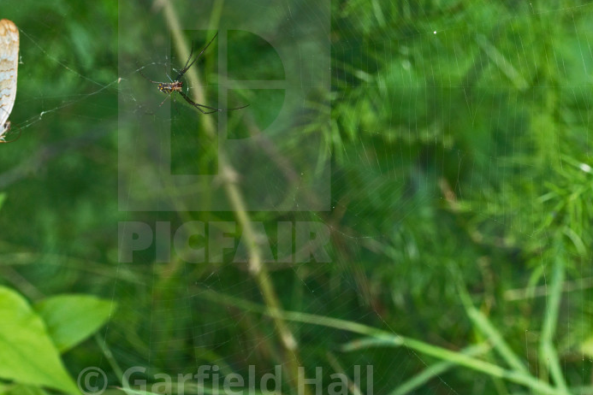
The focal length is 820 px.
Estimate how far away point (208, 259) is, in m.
0.27
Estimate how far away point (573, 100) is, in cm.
26.4
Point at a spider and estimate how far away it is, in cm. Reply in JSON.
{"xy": [179, 85], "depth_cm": 25.2}
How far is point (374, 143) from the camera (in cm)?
26.4
